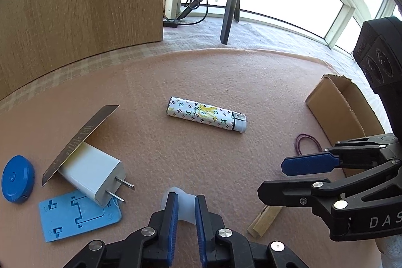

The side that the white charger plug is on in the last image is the left.
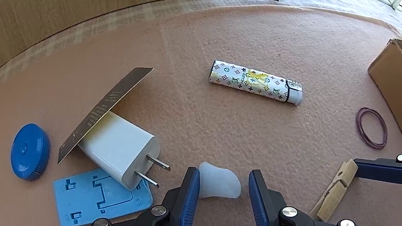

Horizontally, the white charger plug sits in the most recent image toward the left.
